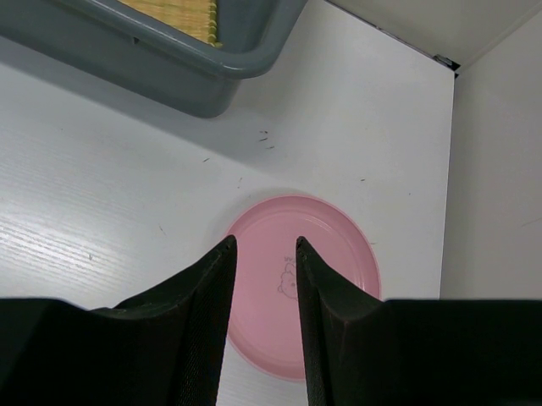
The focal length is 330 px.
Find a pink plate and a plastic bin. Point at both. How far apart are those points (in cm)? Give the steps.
Pink plate: pixel (264, 331), depth: about 35.4 cm
Plastic bin: pixel (102, 37), depth: about 29.5 cm
Offset across the image: about 32.1 cm
Depth offset = 35.4 - 29.5 = 5.9 cm
Distance = sqrt(offset across the image^2 + depth offset^2) = sqrt(32.1^2 + 5.9^2) = 32.6 cm
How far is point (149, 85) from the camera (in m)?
0.361
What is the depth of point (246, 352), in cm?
34.3
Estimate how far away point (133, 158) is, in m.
0.368
